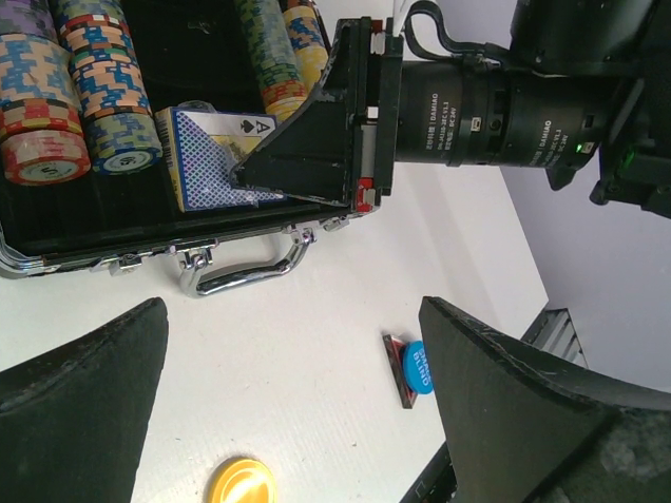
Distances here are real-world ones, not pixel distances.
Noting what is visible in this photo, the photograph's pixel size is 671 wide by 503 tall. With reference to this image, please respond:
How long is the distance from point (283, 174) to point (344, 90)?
0.210 feet

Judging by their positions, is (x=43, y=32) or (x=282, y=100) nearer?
(x=43, y=32)

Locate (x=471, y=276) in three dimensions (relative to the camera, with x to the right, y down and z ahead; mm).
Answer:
(169, 32, 587)

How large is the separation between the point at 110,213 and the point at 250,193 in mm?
95

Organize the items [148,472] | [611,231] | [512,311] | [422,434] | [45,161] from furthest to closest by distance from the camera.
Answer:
1. [611,231]
2. [512,311]
3. [422,434]
4. [148,472]
5. [45,161]

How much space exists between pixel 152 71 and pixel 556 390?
0.31 metres

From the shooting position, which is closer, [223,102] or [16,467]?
[16,467]

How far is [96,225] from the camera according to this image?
0.23m

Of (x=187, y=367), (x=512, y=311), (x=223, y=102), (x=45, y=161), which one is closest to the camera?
(x=45, y=161)

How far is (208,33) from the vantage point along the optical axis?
13.75 inches

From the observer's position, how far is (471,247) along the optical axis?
1.992 feet

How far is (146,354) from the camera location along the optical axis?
0.400 feet

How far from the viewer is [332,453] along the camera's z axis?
0.35 m

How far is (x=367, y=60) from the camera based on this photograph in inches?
9.21

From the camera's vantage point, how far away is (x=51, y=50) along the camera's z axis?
0.22 meters

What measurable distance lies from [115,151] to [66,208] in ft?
0.13

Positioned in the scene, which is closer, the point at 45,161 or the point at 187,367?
the point at 45,161

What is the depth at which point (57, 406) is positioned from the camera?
76mm

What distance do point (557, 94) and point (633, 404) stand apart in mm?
208

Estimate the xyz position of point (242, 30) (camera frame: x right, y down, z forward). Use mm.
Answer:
(-75, -176, 354)

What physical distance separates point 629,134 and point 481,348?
0.585ft

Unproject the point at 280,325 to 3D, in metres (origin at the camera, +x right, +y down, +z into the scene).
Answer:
(-0.043, 0.056, 0.342)

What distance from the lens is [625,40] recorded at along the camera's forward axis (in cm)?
20.6
